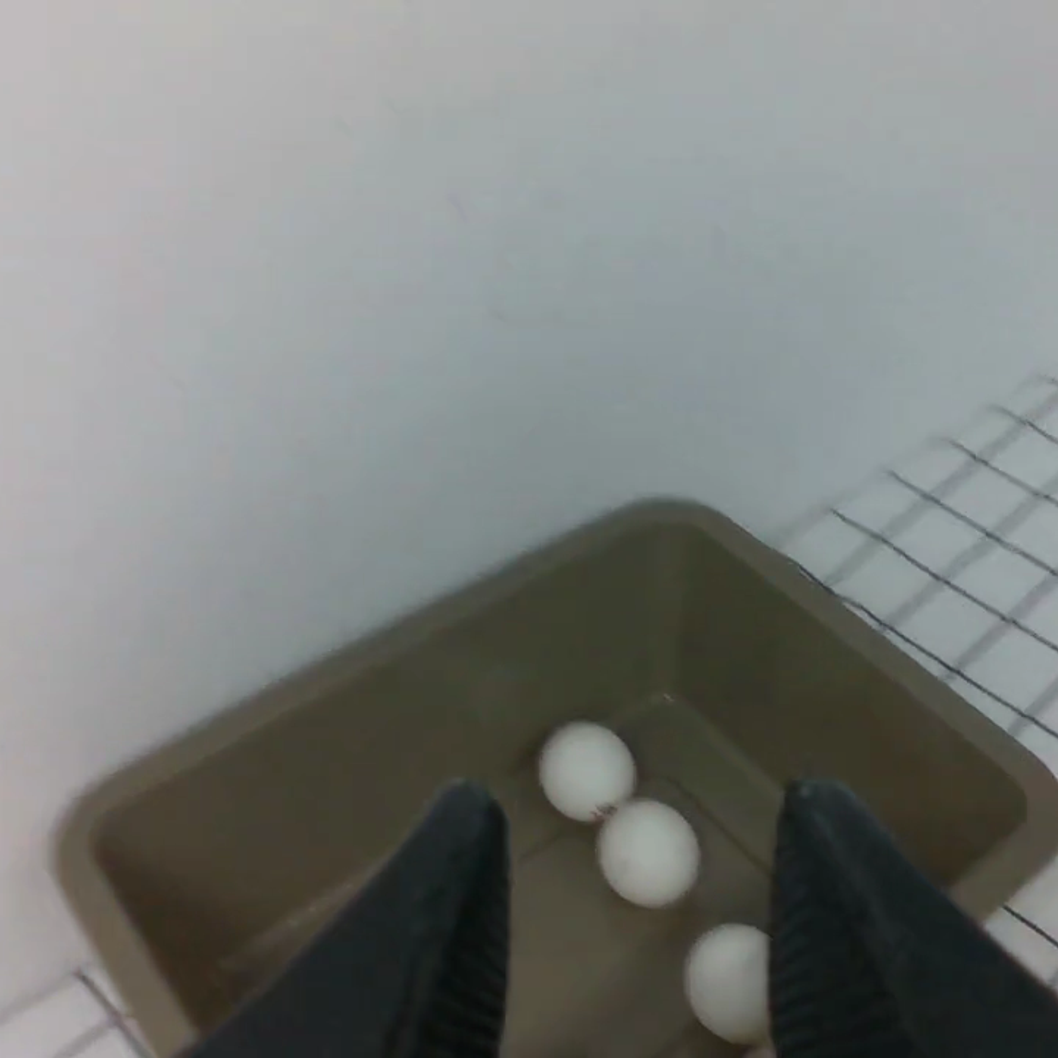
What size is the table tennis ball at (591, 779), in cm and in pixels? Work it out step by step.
True span ~ 3.9 cm
Edge pixels: (555, 733), (614, 807)
Span in pixels = sqrt((614 - 555)**2 + (807 - 733)**2) = 95 px
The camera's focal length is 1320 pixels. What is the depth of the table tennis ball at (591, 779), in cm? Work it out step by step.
Distance from the camera = focal length * true span / span in pixels = 1320 * 3.9 / 95 = 54.2 cm
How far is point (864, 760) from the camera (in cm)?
54.3
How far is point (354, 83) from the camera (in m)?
0.398
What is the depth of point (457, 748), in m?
0.560
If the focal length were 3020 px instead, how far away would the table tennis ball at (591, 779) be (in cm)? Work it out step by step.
Distance from the camera = focal length * true span / span in pixels = 3020 * 3.9 / 95 = 124.0 cm
